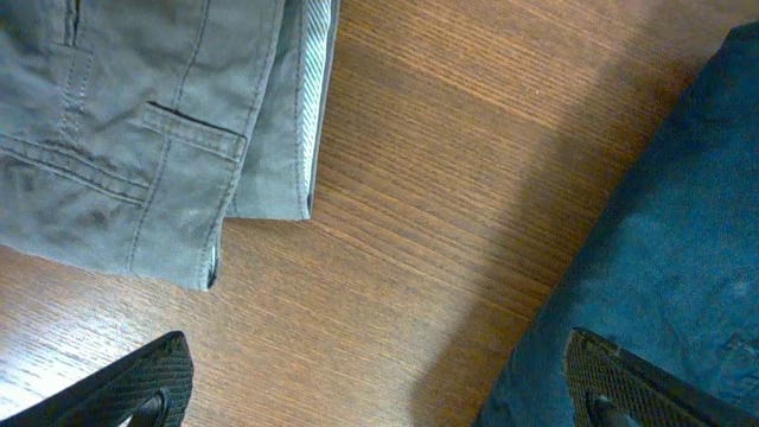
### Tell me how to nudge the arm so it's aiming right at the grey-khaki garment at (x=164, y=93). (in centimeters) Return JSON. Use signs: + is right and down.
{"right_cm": -9.6, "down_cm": -4.6}

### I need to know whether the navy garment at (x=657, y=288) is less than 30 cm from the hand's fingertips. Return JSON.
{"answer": true}

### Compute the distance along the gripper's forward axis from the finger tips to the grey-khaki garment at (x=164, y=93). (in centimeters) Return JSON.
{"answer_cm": 10.6}

